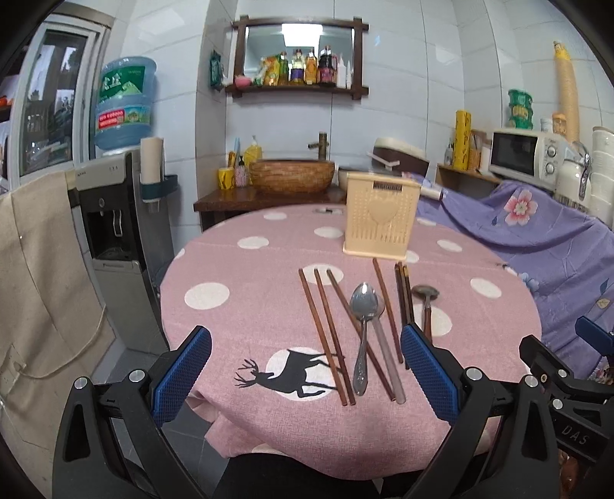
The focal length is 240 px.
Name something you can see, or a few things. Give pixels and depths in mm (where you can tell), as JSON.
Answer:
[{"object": "woven basin", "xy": [291, 176], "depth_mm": 863}, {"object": "cream perforated utensil holder", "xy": [380, 218], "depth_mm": 419}, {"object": "water dispenser", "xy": [115, 214]}, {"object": "wooden-handled spoon", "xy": [425, 297], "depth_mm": 329}, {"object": "round pink dotted table", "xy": [238, 291], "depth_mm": 339}]

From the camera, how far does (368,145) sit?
1200 mm

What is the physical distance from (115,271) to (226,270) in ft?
2.403

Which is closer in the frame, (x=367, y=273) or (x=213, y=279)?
(x=213, y=279)

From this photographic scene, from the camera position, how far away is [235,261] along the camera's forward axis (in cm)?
42.3

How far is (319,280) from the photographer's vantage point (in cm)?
36.9

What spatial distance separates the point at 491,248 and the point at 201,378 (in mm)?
910

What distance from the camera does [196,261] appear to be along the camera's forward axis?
0.418 metres

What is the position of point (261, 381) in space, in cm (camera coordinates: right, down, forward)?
(-4.4, 11.9, 20.2)

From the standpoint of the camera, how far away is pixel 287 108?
110.0 centimetres

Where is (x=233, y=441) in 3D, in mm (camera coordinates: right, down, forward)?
(-70, 175, 167)

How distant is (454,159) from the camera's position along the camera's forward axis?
3.582 feet

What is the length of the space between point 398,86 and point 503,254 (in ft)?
3.562

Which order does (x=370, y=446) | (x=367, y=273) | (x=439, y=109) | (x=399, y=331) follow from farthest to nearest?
(x=439, y=109)
(x=367, y=273)
(x=399, y=331)
(x=370, y=446)

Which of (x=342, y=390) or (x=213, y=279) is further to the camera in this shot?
(x=213, y=279)

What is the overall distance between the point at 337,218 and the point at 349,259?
0.856ft

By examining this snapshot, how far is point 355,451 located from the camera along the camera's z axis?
138 mm

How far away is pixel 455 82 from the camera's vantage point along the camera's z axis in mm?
971
